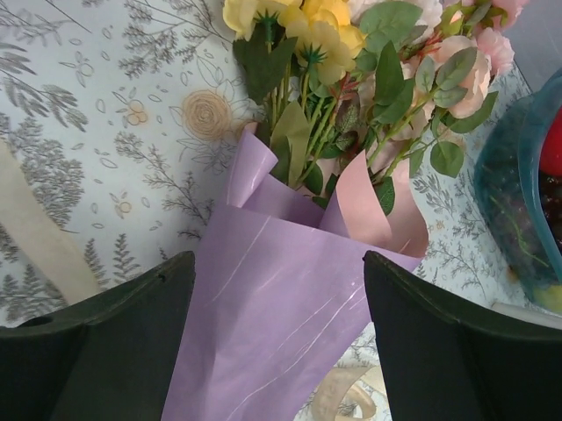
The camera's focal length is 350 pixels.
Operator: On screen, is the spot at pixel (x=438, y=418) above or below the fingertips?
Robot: Below
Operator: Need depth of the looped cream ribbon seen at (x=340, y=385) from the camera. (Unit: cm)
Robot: ~33.0 centimeters
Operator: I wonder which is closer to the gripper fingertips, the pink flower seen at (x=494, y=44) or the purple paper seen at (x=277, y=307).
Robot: The purple paper
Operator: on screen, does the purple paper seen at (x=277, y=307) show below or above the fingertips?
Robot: Below
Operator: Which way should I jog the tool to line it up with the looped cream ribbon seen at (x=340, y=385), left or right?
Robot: Right
